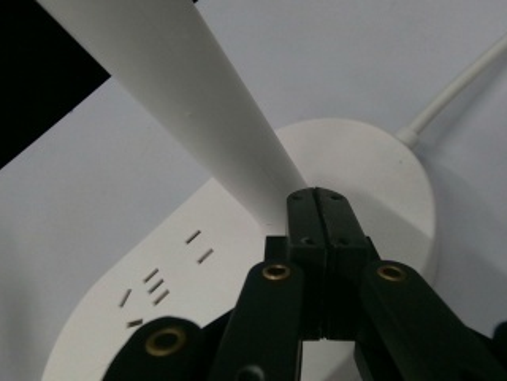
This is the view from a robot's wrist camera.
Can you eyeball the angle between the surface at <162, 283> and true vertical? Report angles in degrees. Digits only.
89
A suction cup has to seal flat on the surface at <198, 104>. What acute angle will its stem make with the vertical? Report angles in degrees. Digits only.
88
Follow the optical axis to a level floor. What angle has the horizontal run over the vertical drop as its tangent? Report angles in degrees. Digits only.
42
